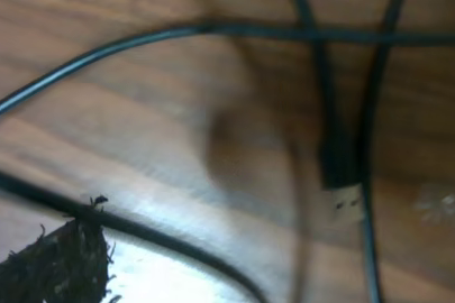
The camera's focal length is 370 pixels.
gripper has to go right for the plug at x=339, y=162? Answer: Yes
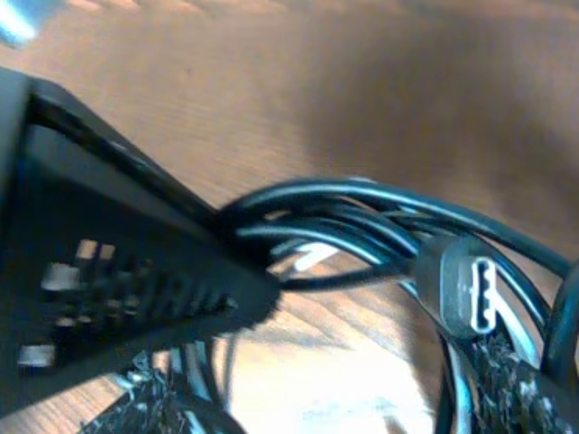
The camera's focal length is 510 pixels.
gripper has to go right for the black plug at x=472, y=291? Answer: Yes
